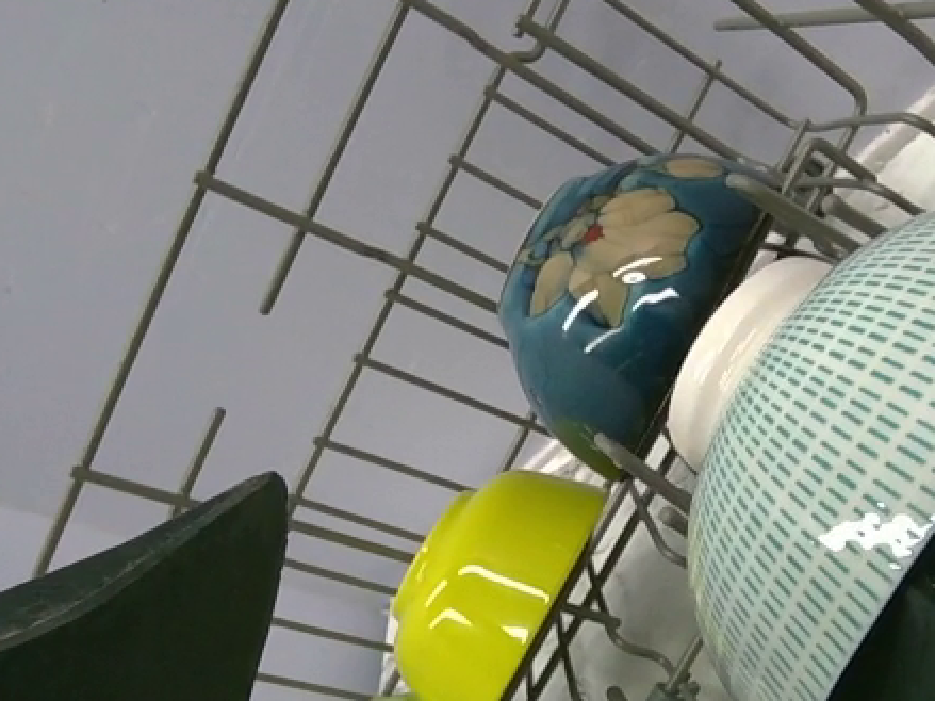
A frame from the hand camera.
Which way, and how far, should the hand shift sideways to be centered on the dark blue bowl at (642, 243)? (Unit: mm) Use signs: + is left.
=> -27
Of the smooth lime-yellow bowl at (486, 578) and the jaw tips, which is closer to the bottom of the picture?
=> the smooth lime-yellow bowl at (486, 578)
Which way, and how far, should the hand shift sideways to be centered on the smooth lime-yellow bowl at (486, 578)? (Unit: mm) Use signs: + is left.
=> 24
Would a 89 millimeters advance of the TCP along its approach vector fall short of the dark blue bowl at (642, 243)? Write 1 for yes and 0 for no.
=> 1
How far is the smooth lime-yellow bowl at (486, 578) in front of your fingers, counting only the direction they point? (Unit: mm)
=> 55
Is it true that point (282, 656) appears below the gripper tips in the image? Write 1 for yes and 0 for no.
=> 1
